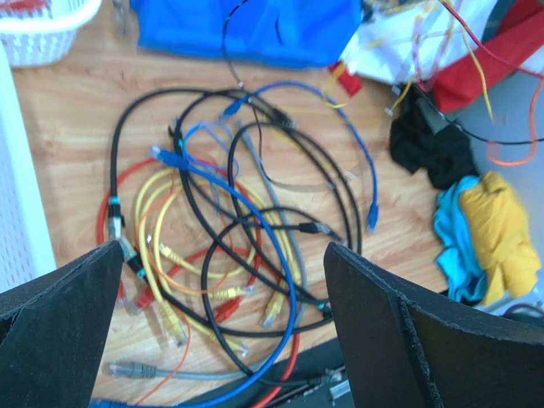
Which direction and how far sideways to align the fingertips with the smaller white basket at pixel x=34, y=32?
left 6.7 in

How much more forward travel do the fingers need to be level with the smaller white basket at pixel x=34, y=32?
roughly 9.7 in

